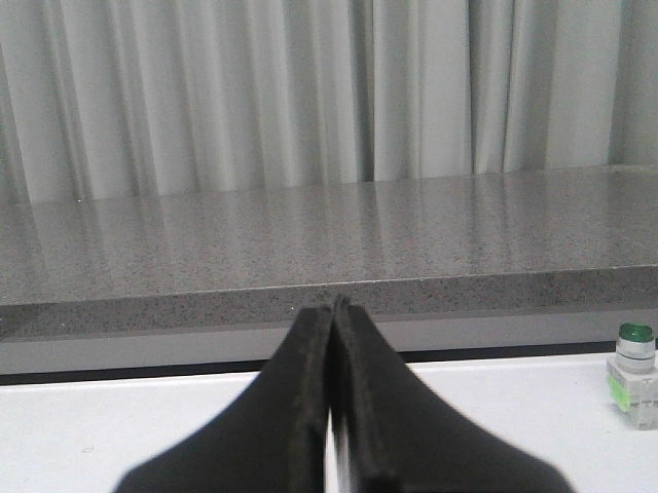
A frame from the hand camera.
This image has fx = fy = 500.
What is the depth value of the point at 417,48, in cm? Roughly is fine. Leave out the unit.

105

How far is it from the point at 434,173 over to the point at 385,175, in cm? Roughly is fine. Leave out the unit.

11

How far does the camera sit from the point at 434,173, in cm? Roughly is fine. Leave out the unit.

112

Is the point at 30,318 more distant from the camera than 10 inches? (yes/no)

Yes

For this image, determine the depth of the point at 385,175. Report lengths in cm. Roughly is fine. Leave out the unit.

113

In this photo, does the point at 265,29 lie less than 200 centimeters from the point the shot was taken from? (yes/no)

Yes

